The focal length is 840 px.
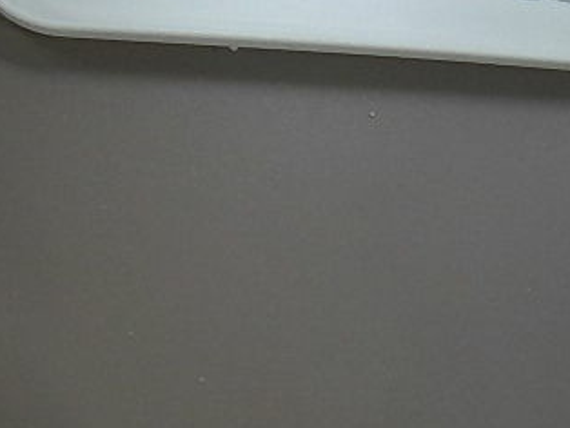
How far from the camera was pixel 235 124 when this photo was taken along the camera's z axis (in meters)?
0.319

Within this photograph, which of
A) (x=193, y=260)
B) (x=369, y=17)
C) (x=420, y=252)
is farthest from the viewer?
(x=369, y=17)

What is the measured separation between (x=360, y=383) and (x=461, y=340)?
4.4 cm

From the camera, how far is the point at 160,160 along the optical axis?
1.005ft

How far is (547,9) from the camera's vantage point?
0.371 metres

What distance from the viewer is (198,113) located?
31.6 centimetres

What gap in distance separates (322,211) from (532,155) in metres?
0.093

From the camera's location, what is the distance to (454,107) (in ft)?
1.136

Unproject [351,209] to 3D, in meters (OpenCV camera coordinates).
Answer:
(0.025, -0.002, 0.321)

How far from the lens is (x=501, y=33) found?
14.18 inches

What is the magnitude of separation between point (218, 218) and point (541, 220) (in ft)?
0.425

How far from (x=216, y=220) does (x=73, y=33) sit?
0.086 m

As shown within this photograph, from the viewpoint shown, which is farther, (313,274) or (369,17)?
(369,17)

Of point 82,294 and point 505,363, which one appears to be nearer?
point 82,294

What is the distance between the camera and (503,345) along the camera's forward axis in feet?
1.048

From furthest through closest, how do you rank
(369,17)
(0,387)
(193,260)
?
(369,17)
(193,260)
(0,387)

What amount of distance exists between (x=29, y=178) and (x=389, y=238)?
5.24 inches

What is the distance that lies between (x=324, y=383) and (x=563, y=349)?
0.096 m

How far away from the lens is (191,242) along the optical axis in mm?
300

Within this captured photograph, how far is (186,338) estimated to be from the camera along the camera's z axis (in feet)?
0.946

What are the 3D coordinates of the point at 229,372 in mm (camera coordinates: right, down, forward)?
(-19, 55, 289)

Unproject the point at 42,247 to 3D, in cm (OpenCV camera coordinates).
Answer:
(-8.3, 1.1, 28.5)
